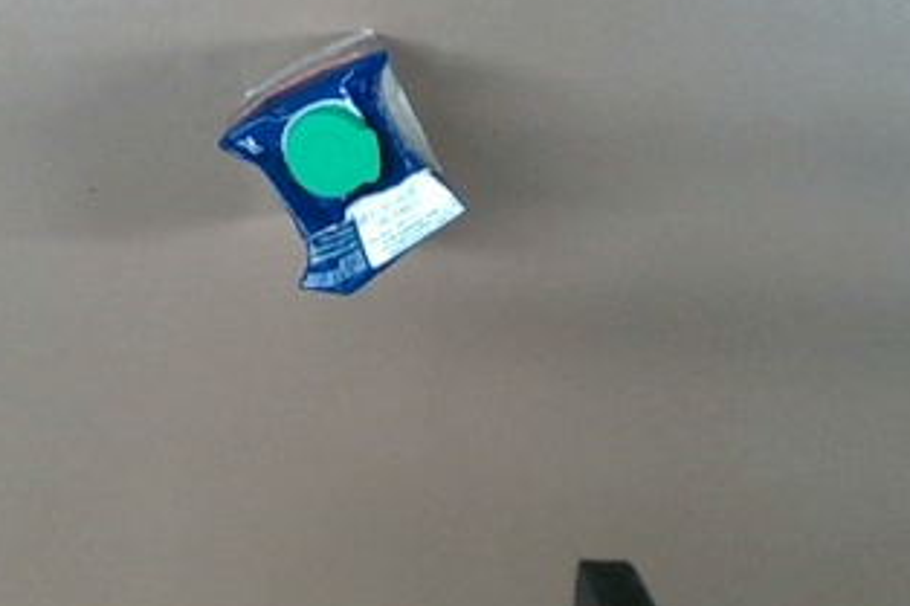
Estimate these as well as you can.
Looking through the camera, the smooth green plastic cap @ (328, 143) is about 39cm away.
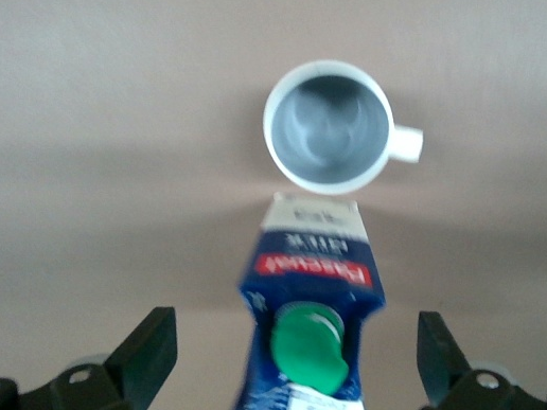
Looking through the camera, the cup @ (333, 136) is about 36cm away.
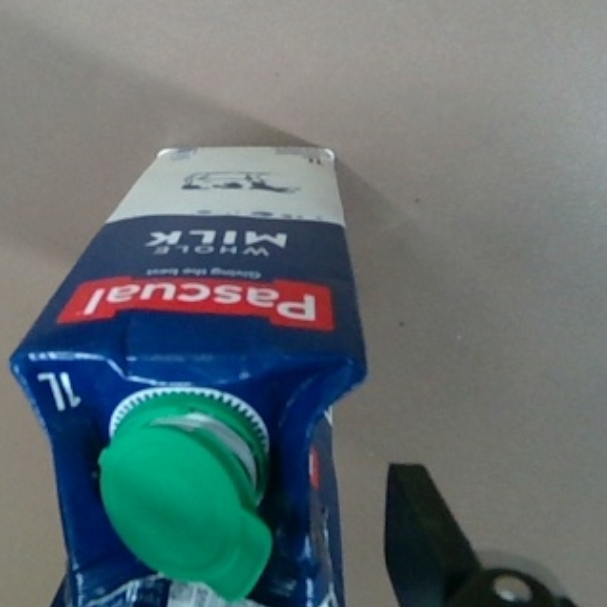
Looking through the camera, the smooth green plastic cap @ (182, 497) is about 13cm away.
